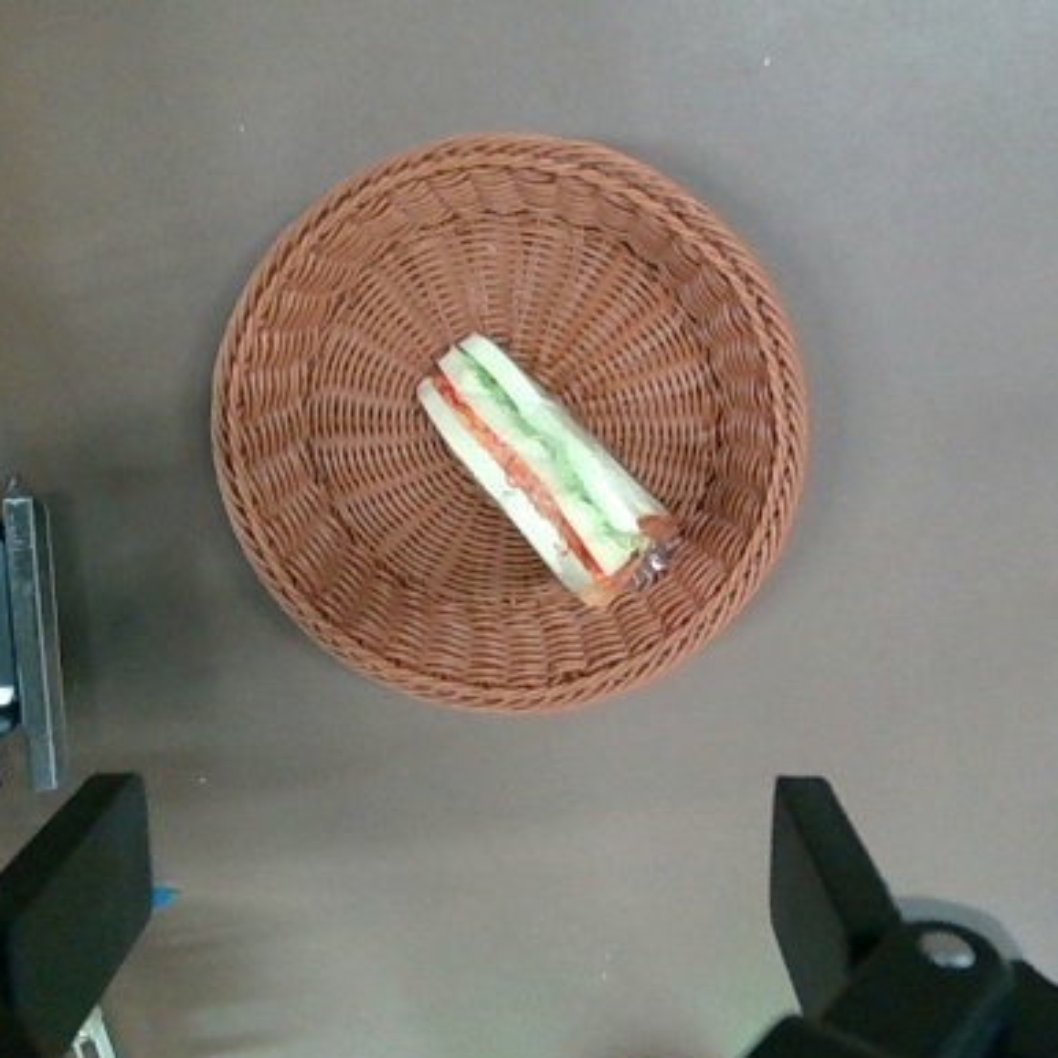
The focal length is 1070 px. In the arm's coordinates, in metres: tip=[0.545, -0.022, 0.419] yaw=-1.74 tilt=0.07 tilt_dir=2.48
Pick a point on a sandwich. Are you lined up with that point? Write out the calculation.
Sandwich: pixel (546, 467)
Where the gripper would land: (542, 394)
Offset right in the picture ≈ 0.002 m
Offset up in the picture ≈ -0.029 m
Picture right, in the arm's axes = (cos(yaw), sin(yaw)) = (cos(-1.74), sin(-1.74)) = (-0.168, -0.986)
Picture up, in the arm's axes = (-sin(yaw), cos(yaw)) = (0.986, -0.168)
Move = offset right × picture right + offset up × picture up = 0.002 × (-0.168, -0.986) + (-0.029) × (0.986, -0.168) = (-0.029, 0.003) m
Target = tip + move = (0.545, -0.022) + (-0.029, 0.003) = (0.516, -0.019) m
Length of the move = √((-0.029)² + 0.003²) = 0.029 m
Lined up (within 0.02 m)? 0.029 ≥ 0.02, so no
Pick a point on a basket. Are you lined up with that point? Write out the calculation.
Basket: pixel (322, 491)
Where the gripper would land: (542, 394)
Offset right in the picture ≈ -0.121 m
Offset up in the picture ≈ -0.061 m
Picture right, in the arm's axes = (cos(yaw), sin(yaw)) = (cos(-1.74), sin(-1.74)) = (-0.168, -0.986)
Picture up, in the arm's axes = (-sin(yaw), cos(yaw)) = (0.986, -0.168)
Move = offset right × picture right + offset up × picture up = -0.121 × (-0.168, -0.986) + (-0.061) × (0.986, -0.168) = (-0.040, 0.130) m
Target = tip + move = (0.545, -0.022) + (-0.040, 0.130) = (0.505, 0.108) m
Length of the move = √((-0.040)² + 0.130²) = 0.136 m
Lined up (within 0.02 m)? 0.136 ≥ 0.02, so no
